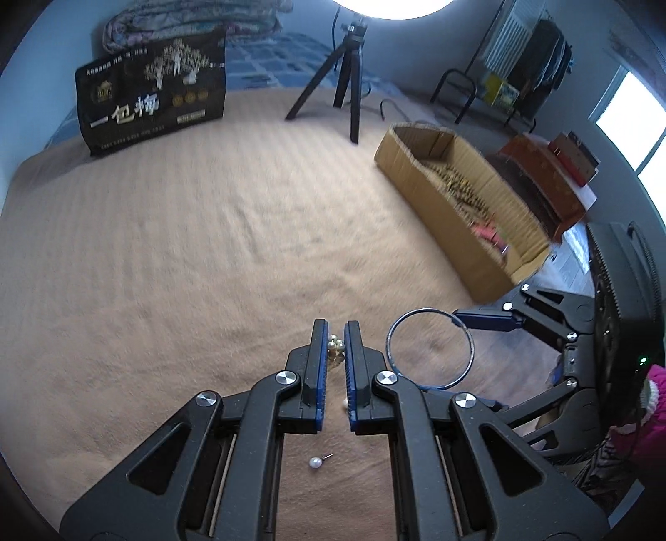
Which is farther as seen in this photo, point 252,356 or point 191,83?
point 191,83

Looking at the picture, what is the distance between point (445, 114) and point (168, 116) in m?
1.94

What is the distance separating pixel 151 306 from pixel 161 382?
0.07 meters

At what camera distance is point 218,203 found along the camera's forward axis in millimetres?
250

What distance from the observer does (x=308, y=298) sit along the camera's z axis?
221 mm

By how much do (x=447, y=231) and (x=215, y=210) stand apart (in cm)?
25.5

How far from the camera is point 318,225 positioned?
266 mm

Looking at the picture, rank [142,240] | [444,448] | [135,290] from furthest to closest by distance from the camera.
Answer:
[142,240], [135,290], [444,448]

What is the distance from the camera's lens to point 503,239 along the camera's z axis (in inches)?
13.29

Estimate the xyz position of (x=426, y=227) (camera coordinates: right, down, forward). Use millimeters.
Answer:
(116, -45, 307)

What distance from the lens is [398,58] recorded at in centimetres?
143.4

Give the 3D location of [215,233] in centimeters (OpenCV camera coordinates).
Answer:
(-11.5, -2.9, 23.0)

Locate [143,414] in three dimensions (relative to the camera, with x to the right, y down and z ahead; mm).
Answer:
(-147, 117, 130)

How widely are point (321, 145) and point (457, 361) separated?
0.33m

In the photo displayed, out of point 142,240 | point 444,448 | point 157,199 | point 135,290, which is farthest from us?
point 157,199

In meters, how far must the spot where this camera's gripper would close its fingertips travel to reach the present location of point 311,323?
0.08

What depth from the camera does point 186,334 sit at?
17.5 centimetres

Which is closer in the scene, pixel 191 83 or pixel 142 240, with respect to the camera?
pixel 142 240

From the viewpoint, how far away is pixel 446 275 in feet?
0.90

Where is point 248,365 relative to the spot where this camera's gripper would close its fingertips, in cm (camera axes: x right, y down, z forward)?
(-6.6, 4.4, 4.8)

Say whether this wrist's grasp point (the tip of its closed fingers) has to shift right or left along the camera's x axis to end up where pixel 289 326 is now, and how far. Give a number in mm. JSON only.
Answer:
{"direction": "left", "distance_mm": 36}

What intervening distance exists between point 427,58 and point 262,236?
7.177ft

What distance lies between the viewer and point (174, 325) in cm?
17.6

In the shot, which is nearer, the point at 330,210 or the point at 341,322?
the point at 341,322

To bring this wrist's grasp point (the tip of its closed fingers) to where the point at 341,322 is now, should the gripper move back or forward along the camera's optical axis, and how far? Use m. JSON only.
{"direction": "forward", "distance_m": 0.086}

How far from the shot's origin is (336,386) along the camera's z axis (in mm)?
186

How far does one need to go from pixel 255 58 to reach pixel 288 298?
2.616 feet
